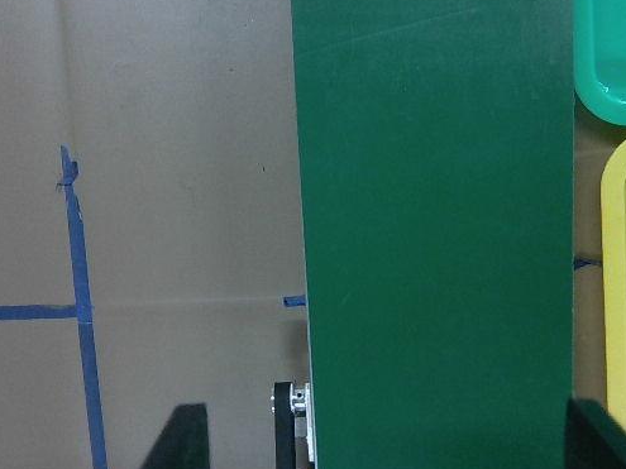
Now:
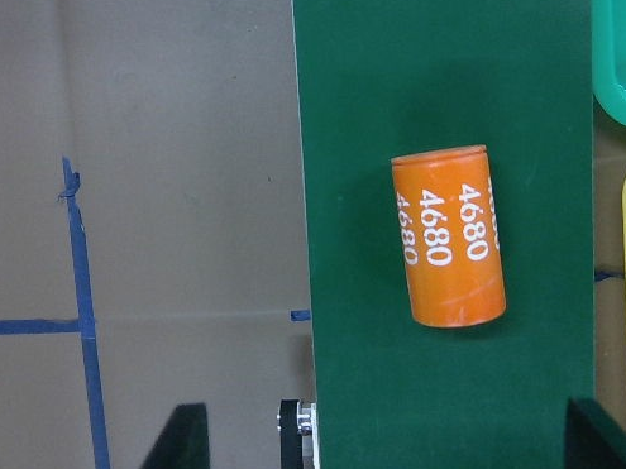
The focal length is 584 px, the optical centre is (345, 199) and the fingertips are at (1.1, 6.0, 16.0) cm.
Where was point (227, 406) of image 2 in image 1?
[222, 390]
